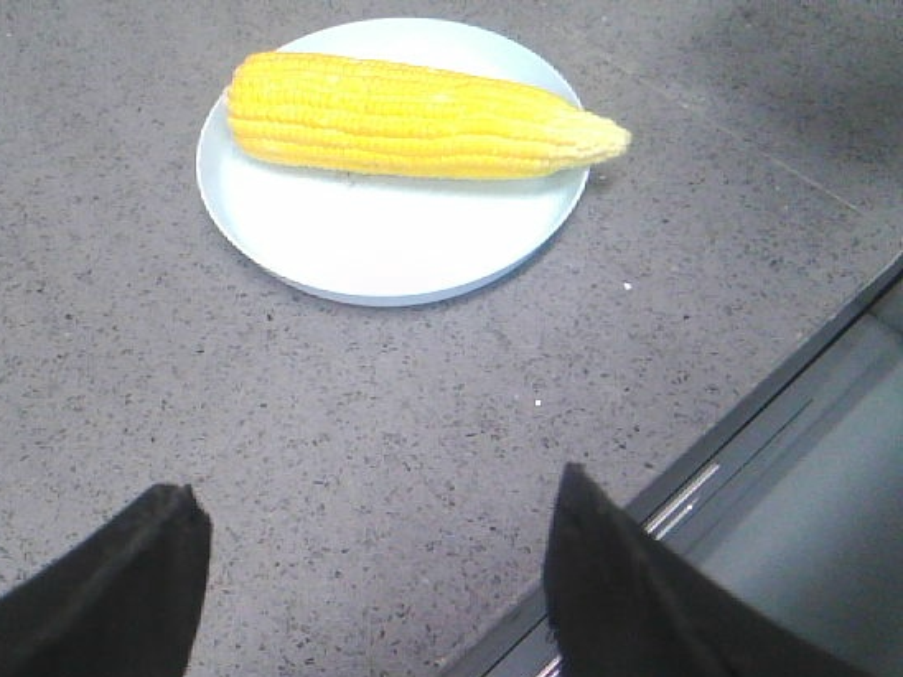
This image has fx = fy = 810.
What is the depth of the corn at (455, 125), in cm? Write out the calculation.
Physical size: about 17.8 cm
Edges: (228, 101), (626, 143)
Size in pixels = sqrt((626 - 228)^2 + (143 - 101)^2) = 400 px
Distance from the camera = focal length * physical size / size in pixels = 810 * 17.8 / 400 = 36.0 cm
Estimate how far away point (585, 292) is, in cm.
34.9
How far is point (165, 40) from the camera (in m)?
0.467
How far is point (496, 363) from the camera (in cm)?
33.2
